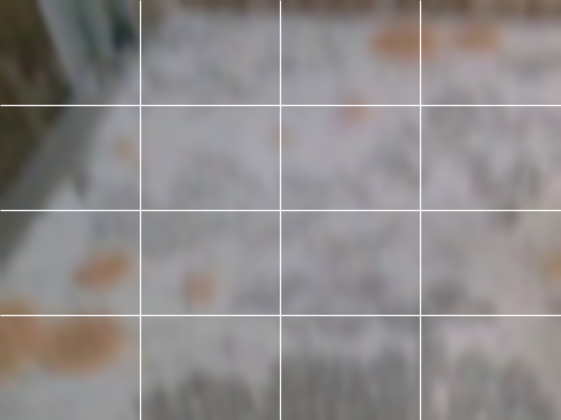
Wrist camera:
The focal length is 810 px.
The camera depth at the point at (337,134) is 40.2 centimetres.
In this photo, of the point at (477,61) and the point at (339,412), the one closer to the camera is the point at (339,412).
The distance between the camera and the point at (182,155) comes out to 40.8 centimetres.
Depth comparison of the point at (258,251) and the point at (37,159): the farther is the point at (37,159).
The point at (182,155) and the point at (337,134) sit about 7.7 centimetres from each other.
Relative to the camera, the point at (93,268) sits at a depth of 35.9 centimetres.
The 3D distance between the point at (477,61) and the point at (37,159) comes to 26.2 centimetres.
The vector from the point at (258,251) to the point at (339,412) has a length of 9.0 centimetres.
